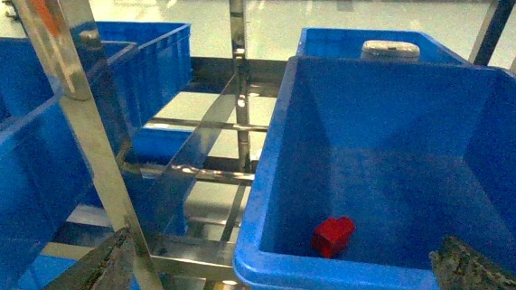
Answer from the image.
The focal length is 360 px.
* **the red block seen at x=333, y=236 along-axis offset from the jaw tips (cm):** 26.6
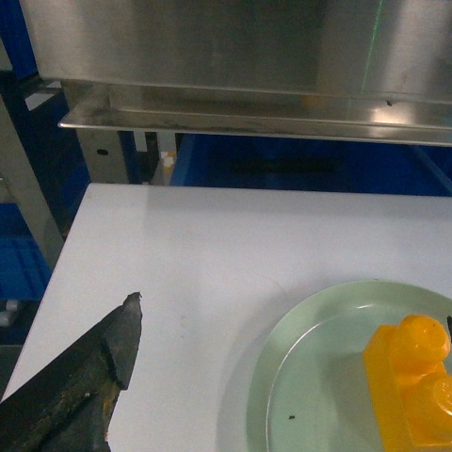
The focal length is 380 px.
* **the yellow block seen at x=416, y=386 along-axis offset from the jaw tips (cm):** 4.1
